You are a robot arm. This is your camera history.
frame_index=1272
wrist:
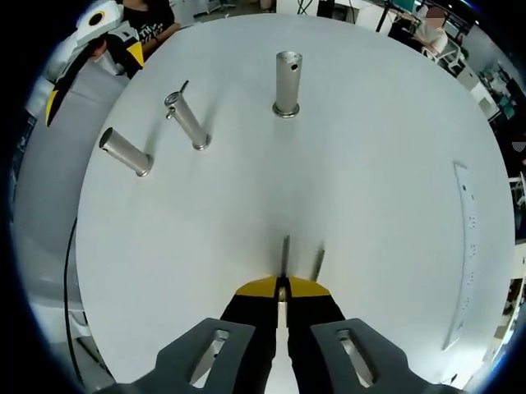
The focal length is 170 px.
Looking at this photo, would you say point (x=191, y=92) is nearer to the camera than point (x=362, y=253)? no
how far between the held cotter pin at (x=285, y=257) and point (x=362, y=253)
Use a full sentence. From the held cotter pin at (x=285, y=257) to point (x=362, y=253) it is 64 mm.
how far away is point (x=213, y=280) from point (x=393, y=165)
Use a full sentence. Going straight from point (x=393, y=165) to point (x=213, y=280) covers 195 mm.
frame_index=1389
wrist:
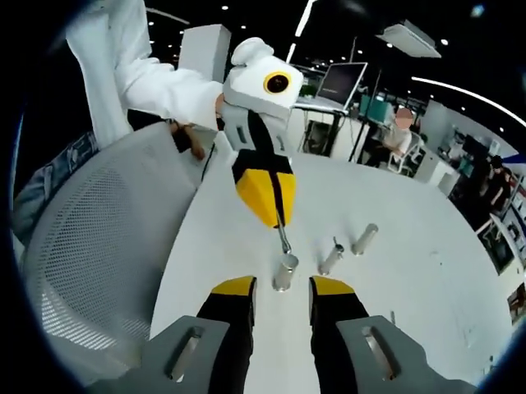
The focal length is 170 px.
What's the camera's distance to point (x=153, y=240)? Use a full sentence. Point (x=153, y=240) has a depth from the camera of 232 mm.
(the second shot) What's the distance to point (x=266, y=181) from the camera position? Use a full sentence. Looking through the camera, point (x=266, y=181) is about 136 mm away.
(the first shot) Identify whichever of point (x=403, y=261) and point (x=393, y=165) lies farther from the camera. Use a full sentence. Comparing point (x=403, y=261) with point (x=393, y=165), the object at greater depth is point (x=393, y=165).
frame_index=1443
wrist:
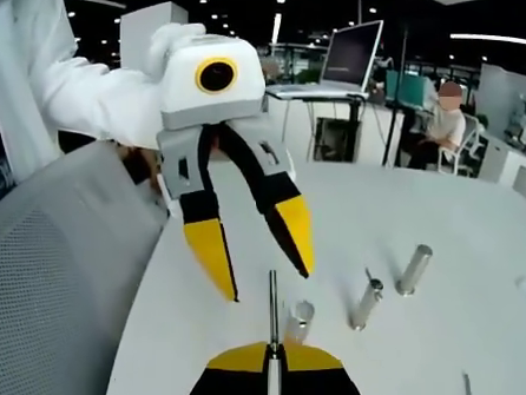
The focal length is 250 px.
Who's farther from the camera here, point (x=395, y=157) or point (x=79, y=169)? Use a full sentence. Of point (x=395, y=157) and point (x=79, y=169), the camera is farther from point (x=395, y=157).
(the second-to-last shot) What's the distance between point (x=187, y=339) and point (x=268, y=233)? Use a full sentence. In the real scene, point (x=187, y=339) and point (x=268, y=233) are separated by 247 mm, point to point.
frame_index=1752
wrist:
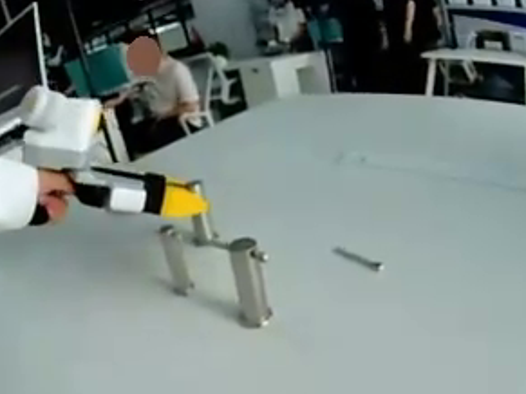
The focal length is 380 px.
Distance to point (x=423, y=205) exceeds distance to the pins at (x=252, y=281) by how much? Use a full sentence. The depth gap between the pins at (x=252, y=281) and the farther point (x=423, y=205) is 154 mm.
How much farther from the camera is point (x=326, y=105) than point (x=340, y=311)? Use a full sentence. Behind point (x=340, y=311), at a greater camera distance, sits point (x=326, y=105), by 736 mm.
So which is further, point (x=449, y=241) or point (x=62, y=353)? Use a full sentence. Of point (x=449, y=241) and point (x=62, y=353), the camera is farther from point (x=449, y=241).
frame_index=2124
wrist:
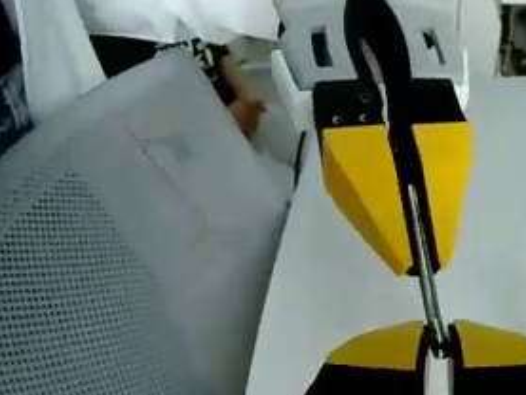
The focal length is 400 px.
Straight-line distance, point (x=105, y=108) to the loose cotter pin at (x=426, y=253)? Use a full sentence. Point (x=105, y=108) and the loose cotter pin at (x=426, y=253) sit about 226 mm from each other.
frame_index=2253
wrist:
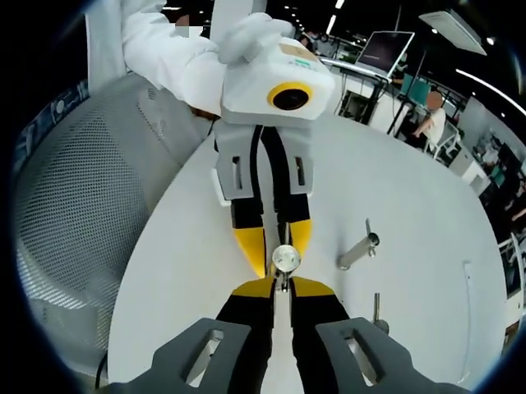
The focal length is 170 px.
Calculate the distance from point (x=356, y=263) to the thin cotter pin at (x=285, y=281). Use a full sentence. Going straight from point (x=356, y=263) to the thin cotter pin at (x=285, y=281) covers 117 mm.
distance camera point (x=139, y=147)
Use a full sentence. The camera is separated from point (x=139, y=147) by 183 mm.
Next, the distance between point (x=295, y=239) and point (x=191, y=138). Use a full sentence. As the crow flies, point (x=295, y=239) to point (x=191, y=138) is 248 mm.
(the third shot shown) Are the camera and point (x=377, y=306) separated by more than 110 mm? yes
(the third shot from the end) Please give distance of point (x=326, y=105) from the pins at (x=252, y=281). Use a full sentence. Measured point to point, point (x=326, y=105) and the pins at (x=252, y=281) are 829 mm apart.
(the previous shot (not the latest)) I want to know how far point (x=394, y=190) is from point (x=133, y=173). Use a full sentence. The distance separating point (x=394, y=190) and point (x=133, y=173) is roughly 194 mm.
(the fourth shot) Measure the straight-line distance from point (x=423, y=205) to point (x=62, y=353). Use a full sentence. Measured point to point, point (x=423, y=205) and point (x=62, y=353) are 394 mm apart.
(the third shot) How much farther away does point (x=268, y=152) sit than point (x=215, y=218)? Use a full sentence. Point (x=268, y=152) sits deeper in the scene than point (x=215, y=218), by 42 mm.
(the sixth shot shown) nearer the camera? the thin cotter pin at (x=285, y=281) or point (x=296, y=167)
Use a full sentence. Weighing the thin cotter pin at (x=285, y=281) against point (x=296, y=167) for camera distance, the nearer is the thin cotter pin at (x=285, y=281).
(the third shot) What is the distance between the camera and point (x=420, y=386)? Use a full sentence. The image puts point (x=420, y=386) at a depth of 144 mm.
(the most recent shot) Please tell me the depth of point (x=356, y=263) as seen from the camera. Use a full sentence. Along the camera's viewing axis, point (x=356, y=263) is 178 mm out.
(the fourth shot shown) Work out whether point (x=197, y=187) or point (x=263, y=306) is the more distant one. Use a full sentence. Out of point (x=197, y=187) and point (x=263, y=306), the one further from the camera is point (x=197, y=187).
